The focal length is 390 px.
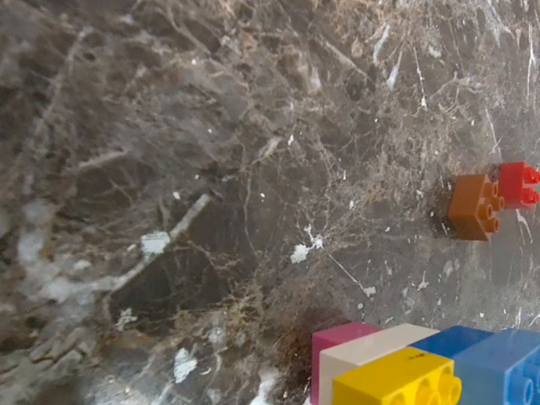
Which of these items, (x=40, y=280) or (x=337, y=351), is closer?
(x=40, y=280)

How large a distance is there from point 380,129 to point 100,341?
6.23 inches

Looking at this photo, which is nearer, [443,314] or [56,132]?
[56,132]

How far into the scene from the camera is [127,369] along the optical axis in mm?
117

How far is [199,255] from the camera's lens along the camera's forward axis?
0.439 feet

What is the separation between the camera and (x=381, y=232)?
0.20 metres

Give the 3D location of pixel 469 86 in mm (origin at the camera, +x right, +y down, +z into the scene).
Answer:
(144, -76, 278)

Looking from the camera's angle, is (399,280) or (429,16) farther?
(429,16)

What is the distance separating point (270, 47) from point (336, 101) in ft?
0.13

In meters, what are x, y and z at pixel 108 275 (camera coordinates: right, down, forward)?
(-0.046, 0.020, 0.115)

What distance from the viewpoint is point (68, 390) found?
0.349ft

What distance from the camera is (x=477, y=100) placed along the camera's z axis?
286 millimetres

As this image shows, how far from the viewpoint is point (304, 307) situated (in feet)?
0.54

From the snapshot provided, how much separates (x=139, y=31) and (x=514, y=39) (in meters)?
0.34

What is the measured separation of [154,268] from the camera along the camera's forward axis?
0.12m

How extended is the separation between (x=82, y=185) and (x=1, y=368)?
4.7 cm

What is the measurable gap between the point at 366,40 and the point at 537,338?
0.15 meters

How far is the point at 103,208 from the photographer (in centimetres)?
11.5

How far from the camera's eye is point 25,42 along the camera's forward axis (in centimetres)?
10.6

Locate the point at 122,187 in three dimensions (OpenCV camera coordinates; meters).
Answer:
(-0.042, -0.003, 0.119)

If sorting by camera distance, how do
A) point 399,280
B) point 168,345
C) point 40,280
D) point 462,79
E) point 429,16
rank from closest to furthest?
point 40,280 → point 168,345 → point 399,280 → point 429,16 → point 462,79

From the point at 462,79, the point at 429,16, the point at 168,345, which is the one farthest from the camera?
the point at 462,79

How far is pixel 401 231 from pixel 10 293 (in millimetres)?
183
